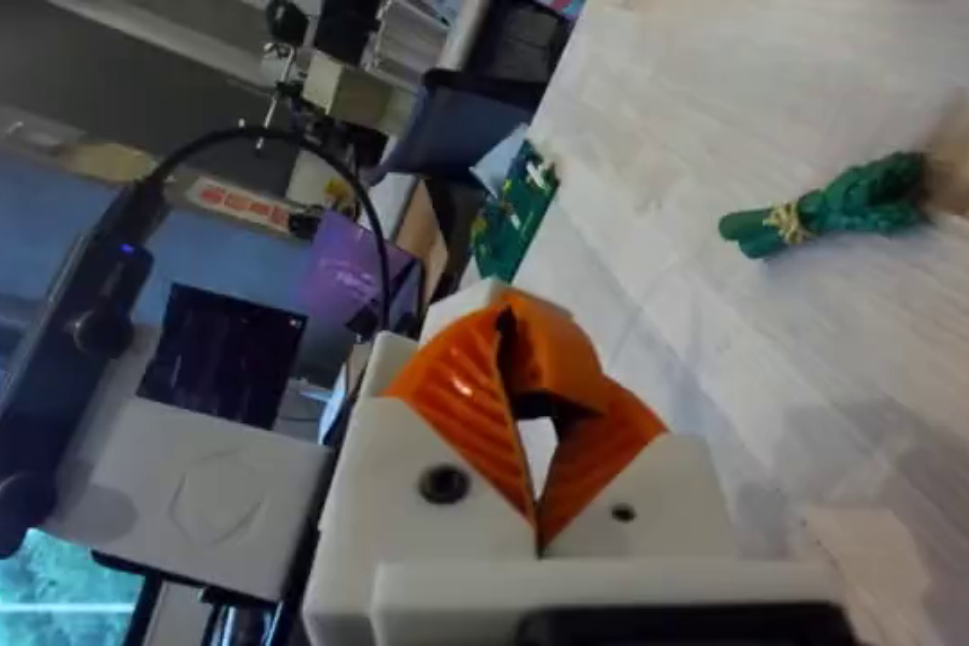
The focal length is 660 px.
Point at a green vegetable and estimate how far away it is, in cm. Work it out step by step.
Position in the image: (835, 203)
Edges: (728, 240), (925, 184)
Span in pixels = √((925 − 728)² + (240 − 184)²) = 205 px
Actual span ≈ 9.3 cm
Distance from the camera = focal length × actual span ÷ span in pixels = 660 × 9.3 ÷ 205 = 29.9 cm
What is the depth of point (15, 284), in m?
2.451
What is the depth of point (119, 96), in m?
5.428
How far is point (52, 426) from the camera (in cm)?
23.8
